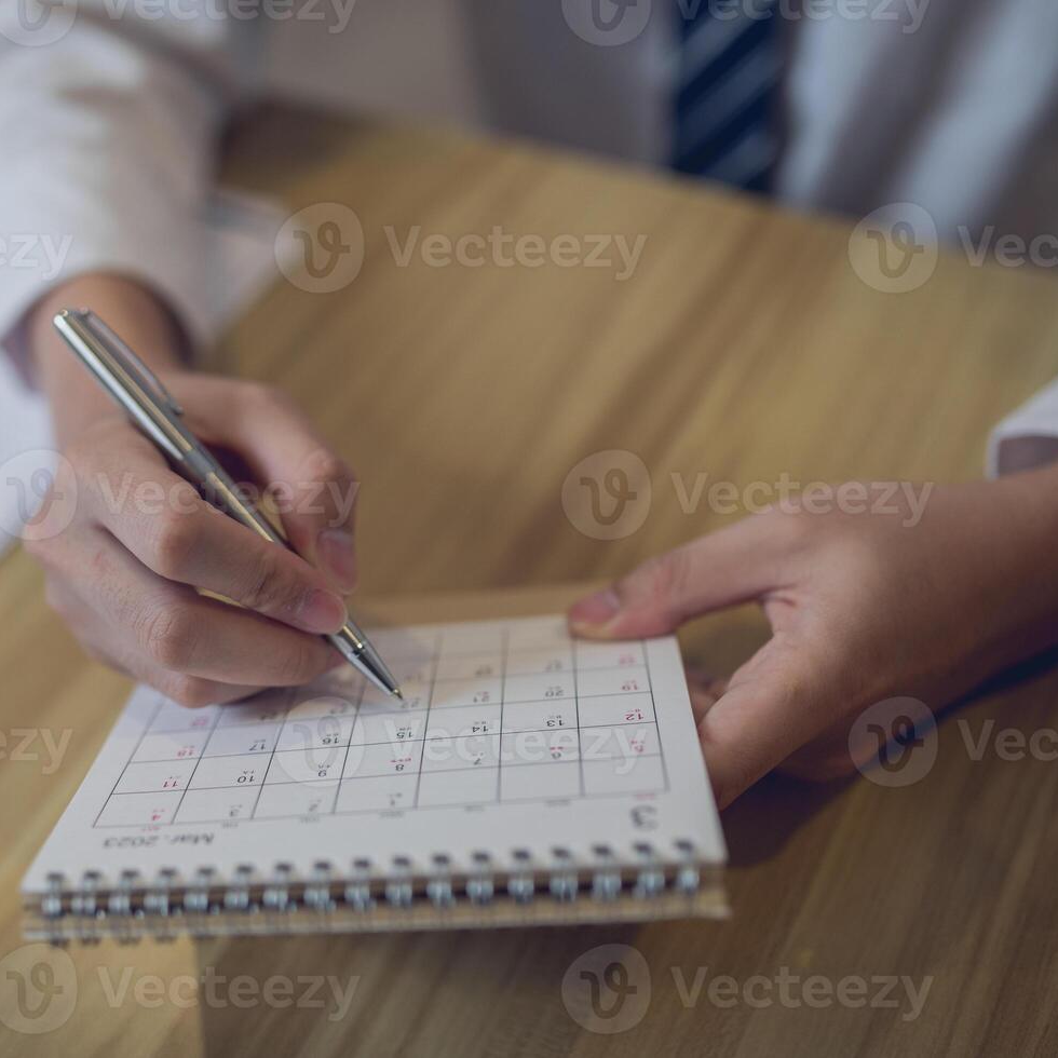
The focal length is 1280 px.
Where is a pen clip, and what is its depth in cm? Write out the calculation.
Pixel: (127, 358)
Opposite edges: (79, 310), (184, 416)
Apparent span = sqrt((184 - 79)^2 + (416 - 310)^2) = 149 px
Physical span: about 4.2 cm
Depth = focal length * physical span / apparent span = 1280 * 4.2 / 149 = 36.1 cm
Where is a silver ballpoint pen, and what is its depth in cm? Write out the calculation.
Pixel: (190, 452)
Opposite edges: (66, 310), (403, 696)
Apparent span = sqrt((403 - 66)^2 + (696 - 310)^2) = 512 px
Physical span: about 14.2 cm
Depth = focal length * physical span / apparent span = 1280 * 14.2 / 512 = 35.5 cm
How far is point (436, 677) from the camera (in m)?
0.352
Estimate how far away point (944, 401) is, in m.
0.427
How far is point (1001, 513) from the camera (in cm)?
35.9
